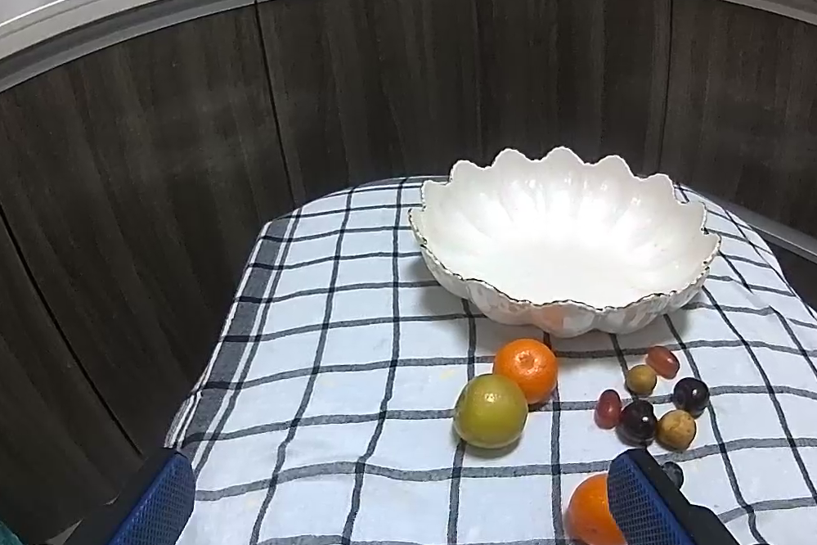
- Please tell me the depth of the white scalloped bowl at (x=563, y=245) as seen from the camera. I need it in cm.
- around 49.8 cm
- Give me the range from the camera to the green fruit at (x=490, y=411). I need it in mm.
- around 297 mm
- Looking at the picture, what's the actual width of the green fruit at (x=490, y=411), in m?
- around 0.045 m
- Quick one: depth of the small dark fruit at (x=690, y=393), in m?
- around 0.310 m
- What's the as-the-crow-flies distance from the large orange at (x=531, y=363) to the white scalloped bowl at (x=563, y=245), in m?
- around 0.208 m
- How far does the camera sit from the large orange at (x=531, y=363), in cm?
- around 33.5 cm
